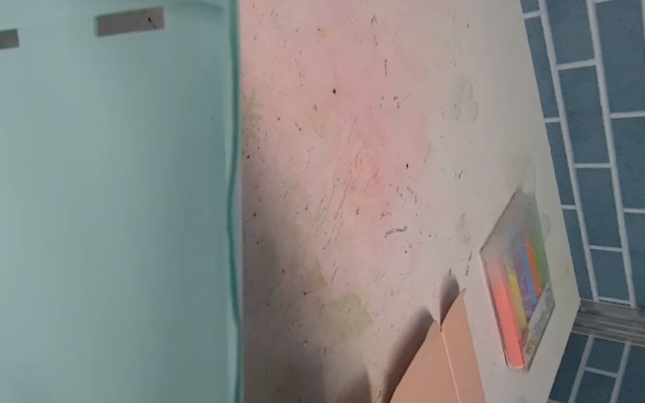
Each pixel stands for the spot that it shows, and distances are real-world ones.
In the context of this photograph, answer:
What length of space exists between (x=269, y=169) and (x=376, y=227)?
110 millimetres

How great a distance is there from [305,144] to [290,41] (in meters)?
0.055

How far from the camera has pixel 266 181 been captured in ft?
0.829

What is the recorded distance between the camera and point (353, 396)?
1.054 feet

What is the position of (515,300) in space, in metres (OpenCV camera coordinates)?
(0.178, 0.089, 0.494)

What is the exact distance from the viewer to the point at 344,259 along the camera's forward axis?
0.309m

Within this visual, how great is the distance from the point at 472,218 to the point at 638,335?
43.1 cm

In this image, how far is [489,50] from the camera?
1.550 feet

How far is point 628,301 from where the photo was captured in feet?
2.437

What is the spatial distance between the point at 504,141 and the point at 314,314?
1.009ft

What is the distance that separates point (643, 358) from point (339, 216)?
0.617 m

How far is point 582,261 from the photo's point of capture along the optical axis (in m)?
0.738

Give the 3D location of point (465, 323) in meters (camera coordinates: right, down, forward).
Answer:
(0.118, 0.100, 0.439)

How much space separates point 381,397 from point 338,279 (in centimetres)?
9.8

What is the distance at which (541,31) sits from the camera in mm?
572

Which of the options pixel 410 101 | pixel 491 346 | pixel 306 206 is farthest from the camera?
pixel 491 346

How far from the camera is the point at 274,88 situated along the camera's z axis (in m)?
0.255

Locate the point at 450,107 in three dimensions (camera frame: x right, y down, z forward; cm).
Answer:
(10.1, -7.3, 41.6)

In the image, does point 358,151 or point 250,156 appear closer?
point 250,156

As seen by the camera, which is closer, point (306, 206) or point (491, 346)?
point (306, 206)

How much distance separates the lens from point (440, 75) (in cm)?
40.1

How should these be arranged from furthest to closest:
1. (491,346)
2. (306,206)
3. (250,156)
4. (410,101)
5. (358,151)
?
(491,346), (410,101), (358,151), (306,206), (250,156)
